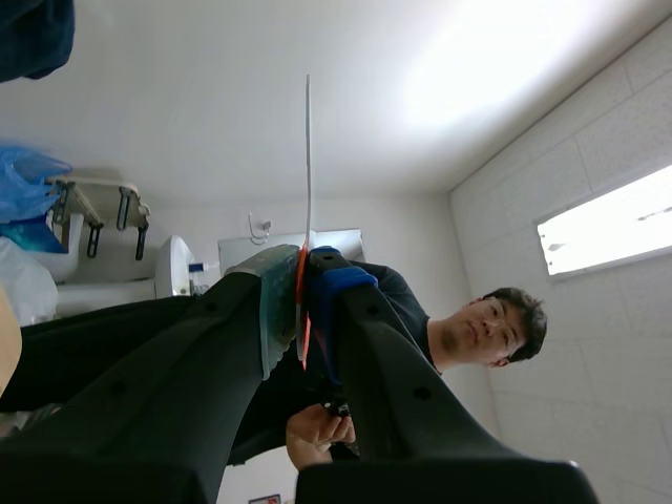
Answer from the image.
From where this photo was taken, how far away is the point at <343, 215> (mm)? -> 2617
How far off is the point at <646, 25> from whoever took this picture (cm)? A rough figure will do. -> 140
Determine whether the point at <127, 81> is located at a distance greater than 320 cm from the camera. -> no
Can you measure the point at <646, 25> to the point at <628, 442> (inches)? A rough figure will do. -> 63
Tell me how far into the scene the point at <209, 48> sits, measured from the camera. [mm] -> 1241
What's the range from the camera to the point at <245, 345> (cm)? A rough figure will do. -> 9
